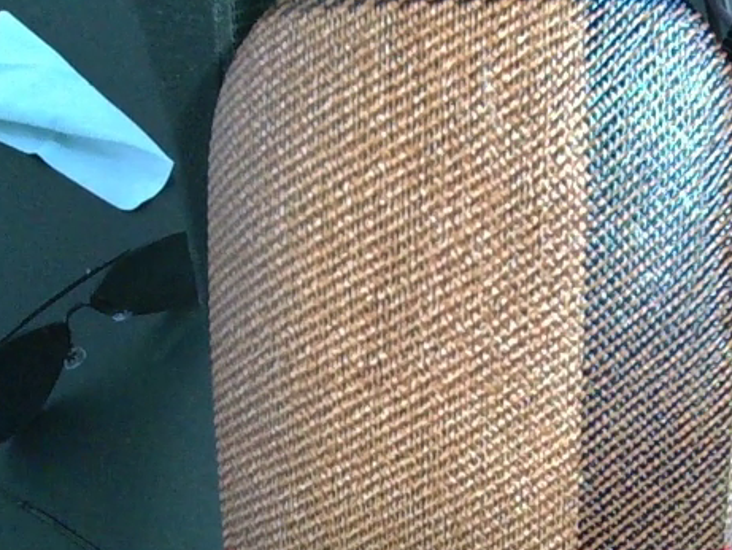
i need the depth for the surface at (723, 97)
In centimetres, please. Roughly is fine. 7 cm
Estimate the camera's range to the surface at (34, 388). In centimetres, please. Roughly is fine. 33 cm
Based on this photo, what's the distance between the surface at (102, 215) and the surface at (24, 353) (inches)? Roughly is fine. 4 in
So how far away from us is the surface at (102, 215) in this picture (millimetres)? 407 mm
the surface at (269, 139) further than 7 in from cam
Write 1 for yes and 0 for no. 0
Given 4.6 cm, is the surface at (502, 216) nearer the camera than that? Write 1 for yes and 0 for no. 0
